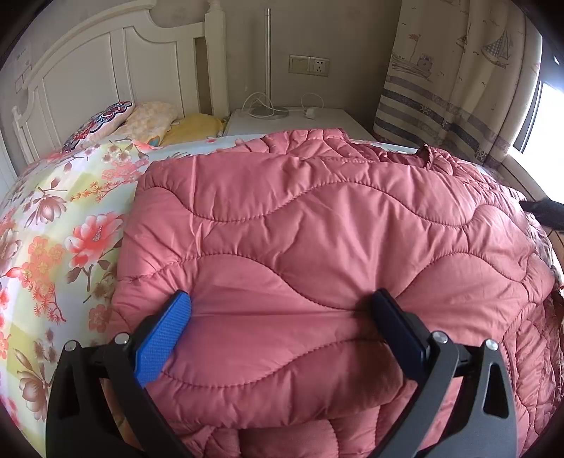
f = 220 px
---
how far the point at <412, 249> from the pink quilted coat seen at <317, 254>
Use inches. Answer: 2.3 inches
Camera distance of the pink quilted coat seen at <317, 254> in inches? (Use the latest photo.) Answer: 4.3 inches
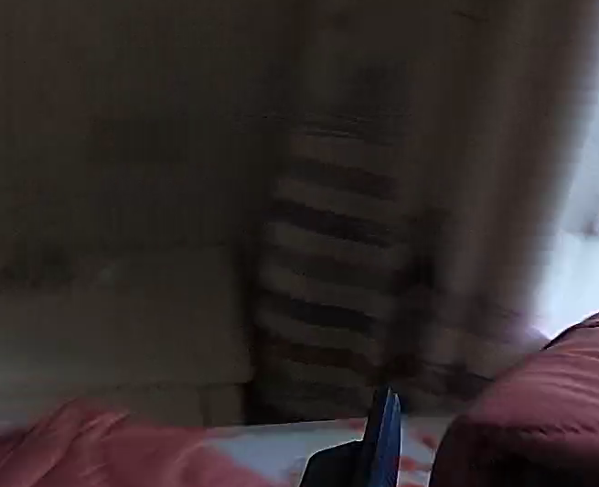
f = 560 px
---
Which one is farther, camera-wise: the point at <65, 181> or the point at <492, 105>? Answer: the point at <65, 181>
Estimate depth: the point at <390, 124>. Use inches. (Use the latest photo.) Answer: 22.9 inches
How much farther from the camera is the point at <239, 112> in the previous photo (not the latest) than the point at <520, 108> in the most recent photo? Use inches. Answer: 17.0 inches
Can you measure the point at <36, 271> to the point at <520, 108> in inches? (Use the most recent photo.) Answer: 32.0 inches
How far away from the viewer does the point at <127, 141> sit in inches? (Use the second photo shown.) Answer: 37.1 inches
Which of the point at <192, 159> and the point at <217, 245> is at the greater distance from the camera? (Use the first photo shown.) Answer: the point at <192, 159>
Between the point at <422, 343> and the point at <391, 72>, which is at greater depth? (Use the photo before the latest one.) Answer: the point at <391, 72>
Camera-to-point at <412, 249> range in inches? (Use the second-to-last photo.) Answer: 4.3 inches
